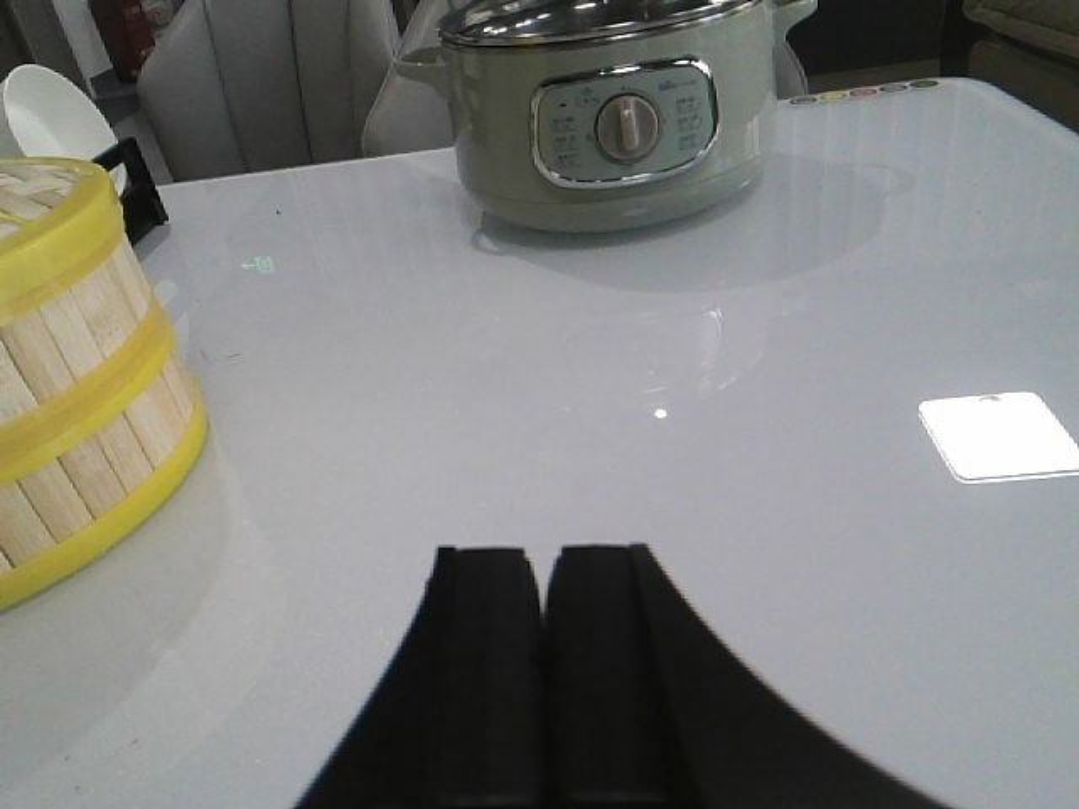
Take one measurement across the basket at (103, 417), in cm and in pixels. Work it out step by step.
Physical size ≈ 17.9 cm
Edges: (103, 171), (103, 551)
Apparent size = 551 - 171 = 380 px
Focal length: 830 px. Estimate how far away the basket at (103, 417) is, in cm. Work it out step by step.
Depth = focal length × physical size / apparent size = 830 × 17.9 / 380 = 39.1 cm
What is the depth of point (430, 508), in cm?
36.7
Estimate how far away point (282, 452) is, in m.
0.424
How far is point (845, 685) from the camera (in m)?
0.268
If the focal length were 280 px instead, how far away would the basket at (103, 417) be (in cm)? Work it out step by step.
Depth = focal length × physical size / apparent size = 280 × 17.9 / 380 = 13.2 cm
